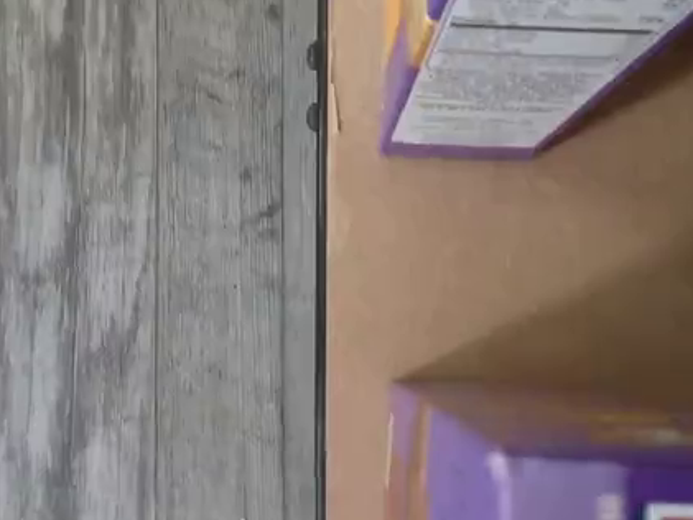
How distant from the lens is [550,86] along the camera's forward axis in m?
0.219

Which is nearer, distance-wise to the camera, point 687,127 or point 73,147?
point 687,127

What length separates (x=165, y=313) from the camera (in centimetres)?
36.9

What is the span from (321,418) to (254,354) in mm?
68

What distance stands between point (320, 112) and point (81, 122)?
0.107 meters

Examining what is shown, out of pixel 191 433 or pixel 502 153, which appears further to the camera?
pixel 191 433

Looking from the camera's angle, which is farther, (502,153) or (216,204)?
(216,204)

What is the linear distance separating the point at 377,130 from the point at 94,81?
4.97 inches

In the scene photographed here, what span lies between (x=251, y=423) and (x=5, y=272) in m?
0.107

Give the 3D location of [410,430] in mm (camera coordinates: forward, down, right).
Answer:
(235, 40, 15)

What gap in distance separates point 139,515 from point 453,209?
0.539 ft

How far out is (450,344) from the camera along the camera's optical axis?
302 mm

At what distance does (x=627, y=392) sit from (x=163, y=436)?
0.167 m

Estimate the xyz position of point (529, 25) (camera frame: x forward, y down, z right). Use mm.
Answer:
(179, -42, 33)

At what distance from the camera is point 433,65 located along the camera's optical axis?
0.205m

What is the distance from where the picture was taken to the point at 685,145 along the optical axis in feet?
1.003

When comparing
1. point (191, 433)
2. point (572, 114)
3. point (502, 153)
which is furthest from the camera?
point (191, 433)

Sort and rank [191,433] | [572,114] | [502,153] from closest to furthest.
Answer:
[572,114], [502,153], [191,433]

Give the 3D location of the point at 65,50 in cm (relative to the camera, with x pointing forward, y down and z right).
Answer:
(37.5, -7.8, -10.5)

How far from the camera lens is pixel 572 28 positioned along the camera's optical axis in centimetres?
18.0

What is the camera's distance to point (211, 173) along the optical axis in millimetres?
374

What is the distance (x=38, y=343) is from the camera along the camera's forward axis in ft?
1.199

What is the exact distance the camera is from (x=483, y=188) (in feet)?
1.004
